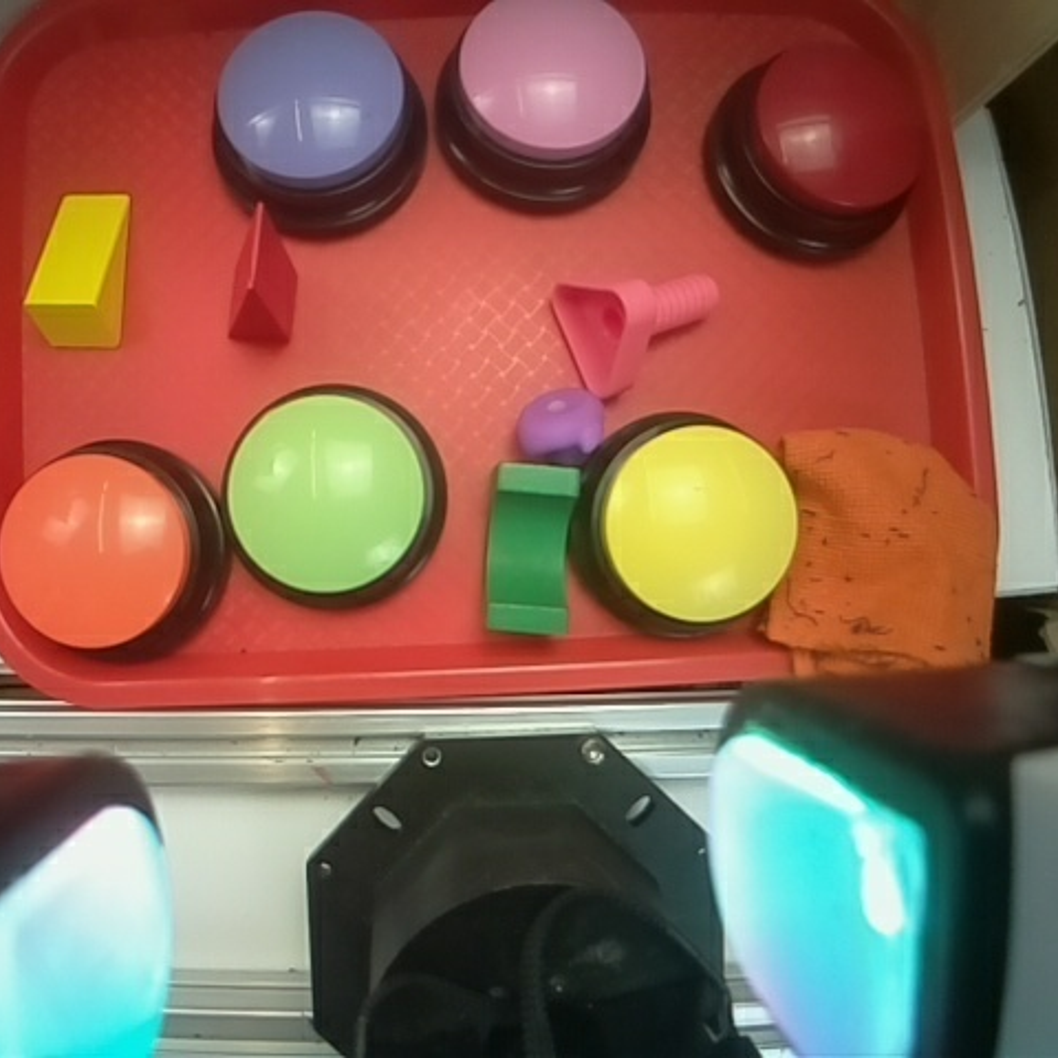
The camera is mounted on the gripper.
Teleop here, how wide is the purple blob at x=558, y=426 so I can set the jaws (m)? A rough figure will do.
Roughly 0.03 meters
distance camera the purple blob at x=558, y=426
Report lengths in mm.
Roughly 269 millimeters
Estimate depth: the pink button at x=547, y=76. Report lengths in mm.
Roughly 264 millimeters
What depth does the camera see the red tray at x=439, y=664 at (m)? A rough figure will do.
Roughly 0.28 meters
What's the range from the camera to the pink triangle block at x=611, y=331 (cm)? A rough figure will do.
Roughly 27 centimeters
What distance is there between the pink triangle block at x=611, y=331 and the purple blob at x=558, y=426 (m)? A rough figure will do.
Roughly 0.04 meters
